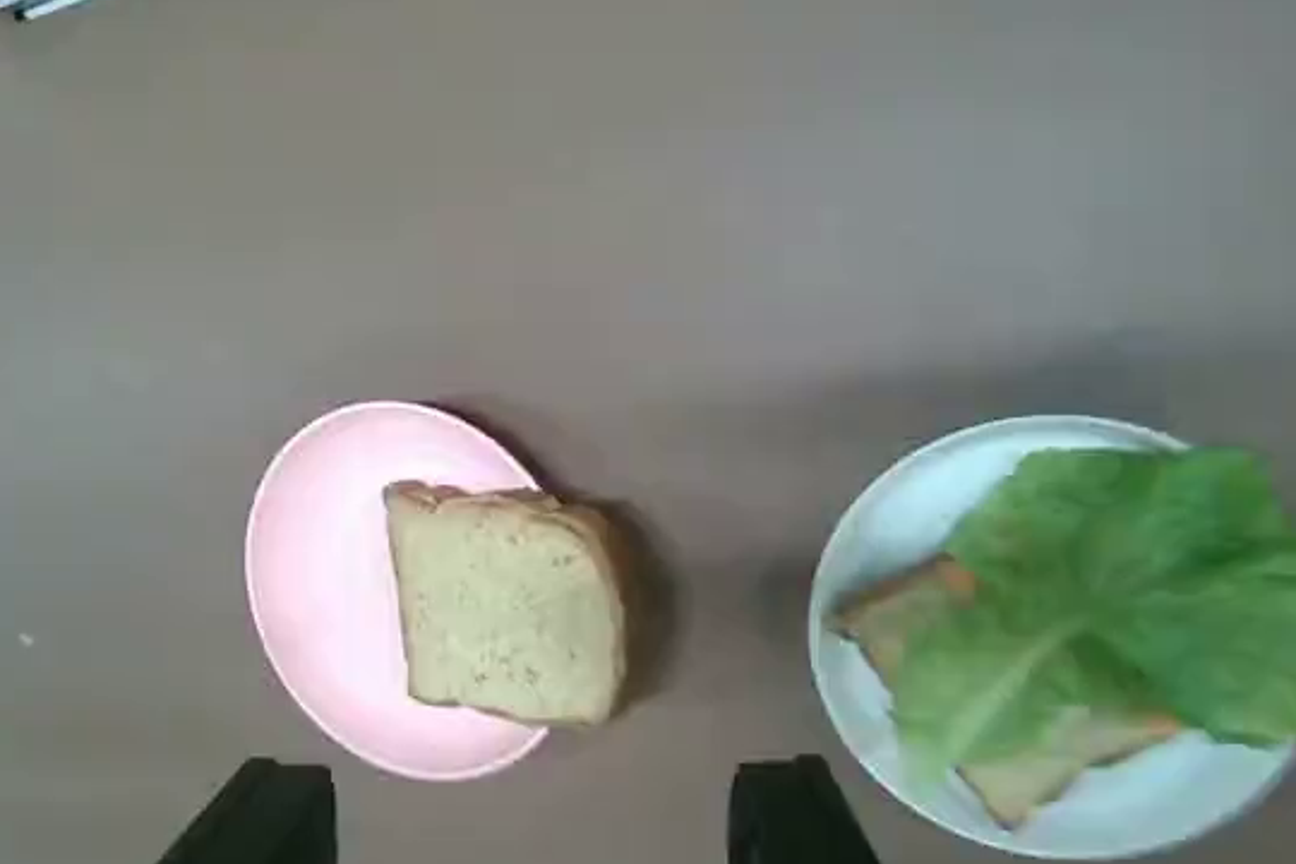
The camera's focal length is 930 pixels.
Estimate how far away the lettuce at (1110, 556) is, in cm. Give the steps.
Actual size: about 9.7 cm
Edge pixels: (1102, 452), (1122, 710)
Size in the image = sqrt((1122 - 1102)^2 + (710 - 452)^2) = 259 px
Distance from the camera = focal length * actual size / size in the image = 930 * 9.7 / 259 = 34.8 cm
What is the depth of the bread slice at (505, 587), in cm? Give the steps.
Actual size: about 10.7 cm
Edge pixels: (505, 493), (505, 716)
Size in the image = 716 - 493 = 223 px
Distance from the camera = focal length * actual size / size in the image = 930 * 10.7 / 223 = 44.6 cm
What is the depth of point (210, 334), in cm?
52.0
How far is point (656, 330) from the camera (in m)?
0.424
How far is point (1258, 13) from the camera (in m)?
0.321
